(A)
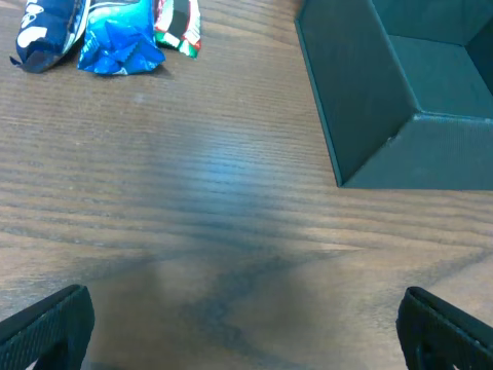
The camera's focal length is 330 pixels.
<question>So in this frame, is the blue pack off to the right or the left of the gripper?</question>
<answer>left</answer>
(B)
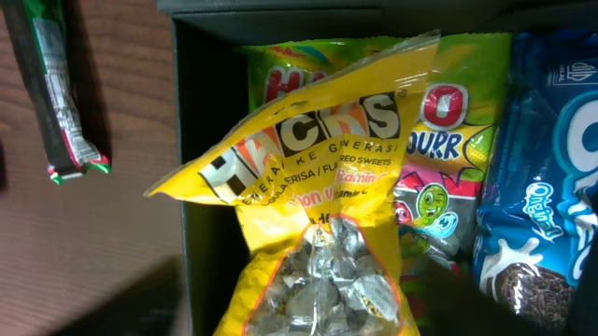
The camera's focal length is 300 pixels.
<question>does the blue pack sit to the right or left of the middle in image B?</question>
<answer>right</answer>
